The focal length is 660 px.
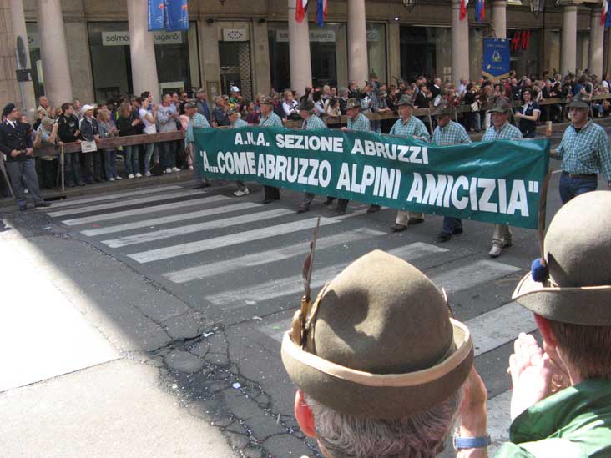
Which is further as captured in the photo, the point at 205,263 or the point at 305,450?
the point at 205,263

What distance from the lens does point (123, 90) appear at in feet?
76.5

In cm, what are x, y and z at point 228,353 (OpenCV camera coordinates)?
(-69, 112, 589)

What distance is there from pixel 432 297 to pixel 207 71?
24.3m

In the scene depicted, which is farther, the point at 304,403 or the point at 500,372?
the point at 500,372

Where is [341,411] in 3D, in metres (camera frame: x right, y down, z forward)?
(0.09, 0.46, 1.63)

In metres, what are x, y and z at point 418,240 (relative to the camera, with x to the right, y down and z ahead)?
(1.64, 0.17, 9.52)

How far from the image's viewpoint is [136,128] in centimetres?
1686

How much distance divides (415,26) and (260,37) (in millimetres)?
9383

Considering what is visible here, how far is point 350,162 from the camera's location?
1105cm

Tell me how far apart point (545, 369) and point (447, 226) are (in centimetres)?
749

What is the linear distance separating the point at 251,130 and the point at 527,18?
29575 mm

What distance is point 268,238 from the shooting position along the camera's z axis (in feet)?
33.0

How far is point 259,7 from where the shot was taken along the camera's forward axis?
25.8 meters

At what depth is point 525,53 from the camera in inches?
1521

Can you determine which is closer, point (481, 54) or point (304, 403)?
point (304, 403)

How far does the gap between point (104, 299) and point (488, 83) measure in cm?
1943

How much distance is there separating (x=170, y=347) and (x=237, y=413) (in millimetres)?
1503

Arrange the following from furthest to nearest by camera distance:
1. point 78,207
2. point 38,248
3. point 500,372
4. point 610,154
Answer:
point 78,207, point 38,248, point 610,154, point 500,372

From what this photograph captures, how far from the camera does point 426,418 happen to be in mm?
1682

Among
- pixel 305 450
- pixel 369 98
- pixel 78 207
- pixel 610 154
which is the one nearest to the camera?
pixel 305 450

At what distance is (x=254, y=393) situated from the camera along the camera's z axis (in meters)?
5.09

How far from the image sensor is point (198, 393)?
203 inches
